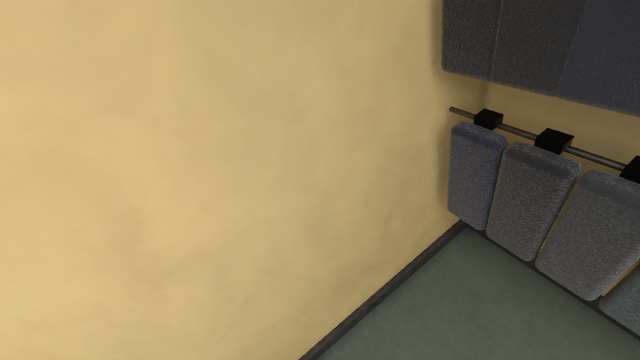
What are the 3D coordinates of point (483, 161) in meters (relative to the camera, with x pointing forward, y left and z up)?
(1.095, -0.660, 0.075)

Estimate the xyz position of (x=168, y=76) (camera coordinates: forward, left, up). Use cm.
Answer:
(62.8, 35.1, 24.0)

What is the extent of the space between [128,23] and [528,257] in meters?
1.624

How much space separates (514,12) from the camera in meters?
0.707

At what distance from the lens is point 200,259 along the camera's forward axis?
3.062ft

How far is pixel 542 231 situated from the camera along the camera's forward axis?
3.507ft

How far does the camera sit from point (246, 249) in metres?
1.026

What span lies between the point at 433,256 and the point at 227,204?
66.63 inches

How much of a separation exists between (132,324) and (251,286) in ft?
1.362

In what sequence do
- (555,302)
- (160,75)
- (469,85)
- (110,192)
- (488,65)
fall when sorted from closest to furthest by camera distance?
(160,75) < (110,192) < (488,65) < (469,85) < (555,302)

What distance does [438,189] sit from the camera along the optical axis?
1631 mm

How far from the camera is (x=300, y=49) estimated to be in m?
0.764

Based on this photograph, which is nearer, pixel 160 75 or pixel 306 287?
pixel 160 75

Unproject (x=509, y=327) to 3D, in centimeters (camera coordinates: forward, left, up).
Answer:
(160.7, -112.3, -87.4)

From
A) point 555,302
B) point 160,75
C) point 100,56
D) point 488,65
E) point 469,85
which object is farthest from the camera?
point 555,302

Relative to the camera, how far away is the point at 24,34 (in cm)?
48.3

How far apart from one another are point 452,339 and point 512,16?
67.33 inches

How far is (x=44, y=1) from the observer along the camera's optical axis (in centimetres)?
47.7

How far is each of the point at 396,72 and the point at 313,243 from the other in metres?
0.786

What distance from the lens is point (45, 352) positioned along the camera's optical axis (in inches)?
31.33

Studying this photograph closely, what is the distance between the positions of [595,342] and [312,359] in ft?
5.193

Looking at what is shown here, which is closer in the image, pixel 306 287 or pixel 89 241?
pixel 89 241

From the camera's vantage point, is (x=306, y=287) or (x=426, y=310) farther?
(x=426, y=310)
